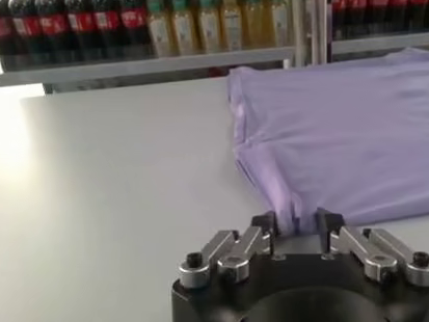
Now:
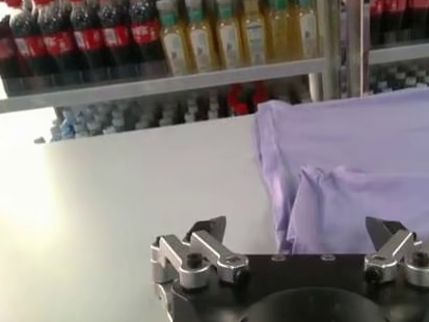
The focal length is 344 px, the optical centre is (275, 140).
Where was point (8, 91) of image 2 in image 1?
[5, 67]
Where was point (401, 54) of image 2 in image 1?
[360, 46]
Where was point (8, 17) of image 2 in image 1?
out of view
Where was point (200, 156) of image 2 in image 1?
[177, 101]
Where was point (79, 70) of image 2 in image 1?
[71, 49]
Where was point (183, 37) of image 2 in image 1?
[167, 23]
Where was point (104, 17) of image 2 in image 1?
[96, 2]
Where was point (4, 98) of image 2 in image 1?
[1, 72]
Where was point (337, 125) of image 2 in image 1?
[284, 84]
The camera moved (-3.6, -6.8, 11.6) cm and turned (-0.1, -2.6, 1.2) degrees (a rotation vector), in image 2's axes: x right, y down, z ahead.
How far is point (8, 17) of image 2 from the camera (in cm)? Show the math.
Same point in image 1: out of view, so can't triangulate
Estimated depth ≈ 83.8 cm
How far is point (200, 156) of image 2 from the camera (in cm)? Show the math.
Same point in image 1: (177, 101)
Lens distortion: small
Without the rotation = (177, 101) rotated by (0.1, 2.6, -1.2) degrees = (193, 103)
Disparity in y = 103 - 156 = -53 px
Pixels from centre = 103 - 140 = -37 px
Depth = (focal length * move down - pixels from centre * move ahead) / disparity = (344 * (-6.8) - (-37) * 11.6) / (-53) = (-2339.2 - (-429.2)) / (-53) = -1910 / (-53) = 36.0 cm
